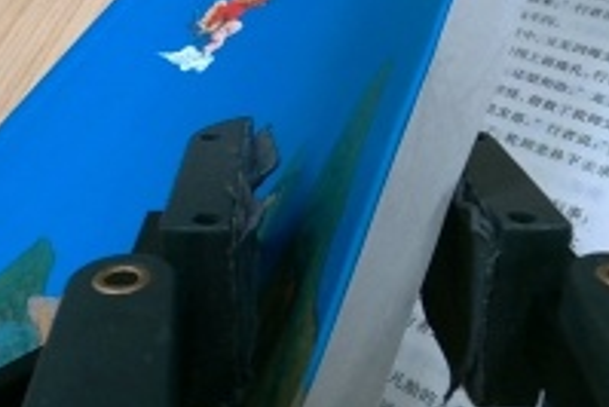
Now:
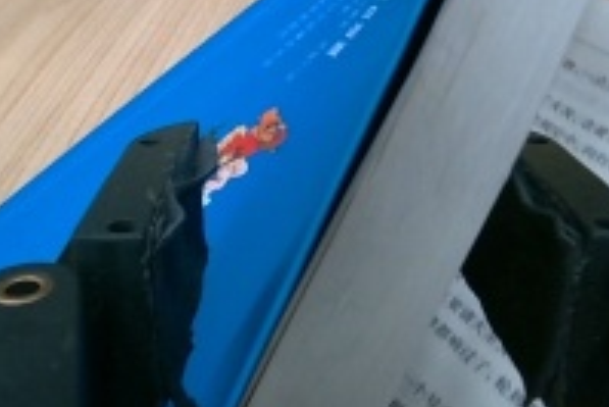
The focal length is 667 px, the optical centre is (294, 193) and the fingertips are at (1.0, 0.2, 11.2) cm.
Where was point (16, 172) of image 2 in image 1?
[5, 114]
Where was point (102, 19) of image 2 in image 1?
out of view
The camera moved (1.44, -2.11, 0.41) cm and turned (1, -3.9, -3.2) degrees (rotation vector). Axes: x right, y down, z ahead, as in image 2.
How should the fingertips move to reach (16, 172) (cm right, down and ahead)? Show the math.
Match in image 1: (5, 114)
Lens distortion: small
Without the rotation = (5, 114) rotated by (-1, 3.9, 3.2) degrees = (62, 113)
Disparity in y = 113 - 172 = -59 px
Pixels from centre = 113 - 193 = -80 px
Depth = (focal length * move down - pixels from centre * move ahead) / disparity = (667 * (-2.11) - (-80) * 0.41) / (-59) = (-1407.37 - (-32.8)) / (-59) = -1374.57 / (-59) = 23.3 cm
Right of the camera = (x - centre x) * depth / focal length = (16 - 294) * 23.3 / 667 = -9.7 cm
Down from the camera = (y - centre y) * depth / focal length = (172 - 193) * 23.3 / 667 = -0.7 cm
From the fingertips = (right, down, depth) - fingertips = (-9.7, -0.7, 23.3) - (1.0, 0.2, 11.2) = (-10.7, -0.9, 12.1) cm
Would closing now pinch that exact spot? no
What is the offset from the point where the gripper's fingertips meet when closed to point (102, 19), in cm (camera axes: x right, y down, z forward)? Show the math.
Match in image 1: out of view, so can't triangulate
Depth ≈ 26.8 cm
Right of the camera = (x - centre x) * depth / focal length = (102 - 294) * 26.8 / 667 = -7.7 cm
Down from the camera = (y - centre y) * depth / focal length = (19 - 193) * 26.8 / 667 = -7.0 cm
From the fingertips = (right, down, depth) - fingertips = (-7.7, -7.0, 26.8) - (1.0, 0.2, 11.2) = (-8.7, -7.2, 15.6) cm
Would closing now pinch that exact spot? no
